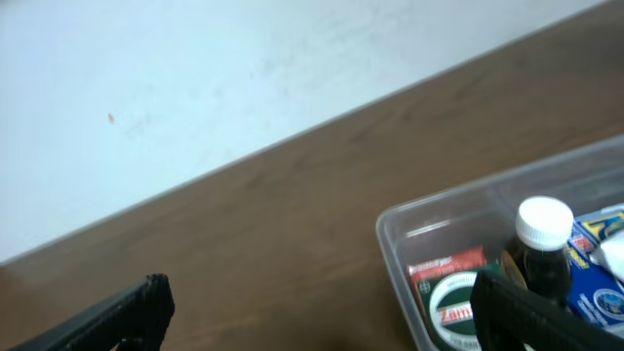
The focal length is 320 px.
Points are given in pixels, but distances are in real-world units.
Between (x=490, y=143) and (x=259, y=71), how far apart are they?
0.383 m

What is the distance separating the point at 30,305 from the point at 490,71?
2.865 ft

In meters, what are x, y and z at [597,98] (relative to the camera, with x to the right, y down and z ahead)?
(0.397, -0.108, 0.438)

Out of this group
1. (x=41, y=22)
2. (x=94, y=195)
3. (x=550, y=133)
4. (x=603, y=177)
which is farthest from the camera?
(x=94, y=195)

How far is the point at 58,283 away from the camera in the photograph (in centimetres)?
51.1

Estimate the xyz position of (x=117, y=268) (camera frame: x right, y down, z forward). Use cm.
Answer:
(-30.6, 14.4, 49.0)

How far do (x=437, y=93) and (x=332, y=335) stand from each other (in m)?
0.470

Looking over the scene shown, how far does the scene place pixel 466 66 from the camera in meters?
0.628

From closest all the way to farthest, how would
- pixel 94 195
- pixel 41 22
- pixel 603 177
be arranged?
pixel 603 177 → pixel 41 22 → pixel 94 195

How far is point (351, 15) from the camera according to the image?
535 millimetres

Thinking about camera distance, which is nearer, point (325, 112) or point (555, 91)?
point (555, 91)

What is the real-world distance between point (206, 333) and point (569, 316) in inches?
14.31

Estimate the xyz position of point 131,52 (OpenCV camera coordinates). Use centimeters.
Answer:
(-28.4, -19.4, 48.9)

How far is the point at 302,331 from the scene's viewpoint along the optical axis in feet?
1.035

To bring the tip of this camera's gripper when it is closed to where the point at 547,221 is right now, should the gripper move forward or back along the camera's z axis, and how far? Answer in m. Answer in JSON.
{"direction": "forward", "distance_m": 0.104}

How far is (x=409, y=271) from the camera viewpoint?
11.33 inches

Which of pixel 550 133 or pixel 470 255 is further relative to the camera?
pixel 550 133

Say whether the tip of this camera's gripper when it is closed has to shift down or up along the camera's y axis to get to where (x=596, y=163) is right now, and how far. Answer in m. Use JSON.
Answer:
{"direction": "up", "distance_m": 0.045}

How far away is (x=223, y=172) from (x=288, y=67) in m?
0.231

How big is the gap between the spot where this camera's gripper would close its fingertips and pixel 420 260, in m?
0.232

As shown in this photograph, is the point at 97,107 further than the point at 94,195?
No

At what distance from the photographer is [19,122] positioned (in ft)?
1.654

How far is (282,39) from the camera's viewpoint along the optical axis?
1.740ft

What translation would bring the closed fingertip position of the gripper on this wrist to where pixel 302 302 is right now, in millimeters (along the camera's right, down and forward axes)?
(-10, 103, 247)

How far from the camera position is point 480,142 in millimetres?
445

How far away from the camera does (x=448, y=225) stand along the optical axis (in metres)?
0.280

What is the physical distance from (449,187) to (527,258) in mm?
192
